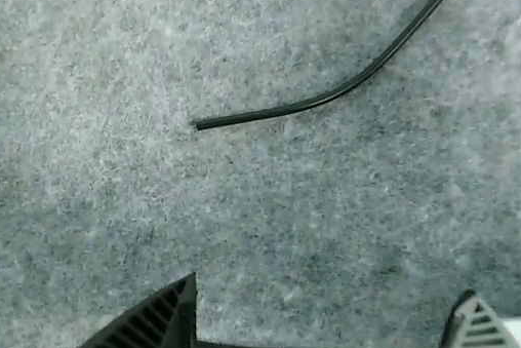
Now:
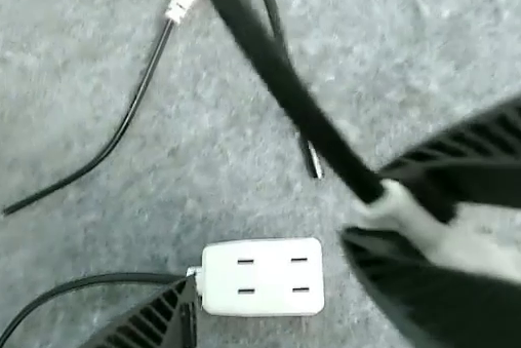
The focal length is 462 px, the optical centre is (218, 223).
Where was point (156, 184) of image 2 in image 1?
[406, 149]
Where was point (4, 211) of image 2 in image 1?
[195, 125]
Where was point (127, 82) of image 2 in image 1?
[403, 0]
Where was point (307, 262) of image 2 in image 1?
out of view
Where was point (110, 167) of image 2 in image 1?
[349, 108]
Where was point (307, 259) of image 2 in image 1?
out of view
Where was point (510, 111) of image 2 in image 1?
moved
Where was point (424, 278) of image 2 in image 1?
on the gripper
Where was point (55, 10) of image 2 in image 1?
out of view
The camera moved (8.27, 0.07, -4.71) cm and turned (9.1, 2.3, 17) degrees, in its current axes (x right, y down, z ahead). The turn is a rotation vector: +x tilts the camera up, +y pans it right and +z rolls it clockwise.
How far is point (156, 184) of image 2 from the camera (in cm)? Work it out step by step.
In image 1: (406, 149)
Lens distortion: small
Without the rotation = (406, 149) rotated by (-9.1, -2.3, -17) degrees = (363, 175)
Parallax in x = 363 − 156 = 207 px
Pixels from centre = 363 − 218 = 145 px
Depth = (focal length × move right − pixels from centre × move ahead) / parallax = (462 × 8.27 − 145 × (-4.71)) / 207 = (3820.74 − (-682.95)) / 207 = 4503.69 / 207 = 21.8 cm
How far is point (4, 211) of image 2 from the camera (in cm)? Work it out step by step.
In image 1: (195, 125)
Lens distortion: small
Without the rotation = (195, 125) rotated by (-9.1, -2.3, -17) degrees = (161, 212)
Parallax in x = 161 − 4 = 157 px
Pixels from centre = 161 − 218 = -57 px
Depth = (focal length × move right − pixels from centre × move ahead) / parallax = (462 × 8.27 − (-57) × (-4.71)) / 157 = (3820.74 − 268.47) / 157 = 3552.27 / 157 = 22.6 cm
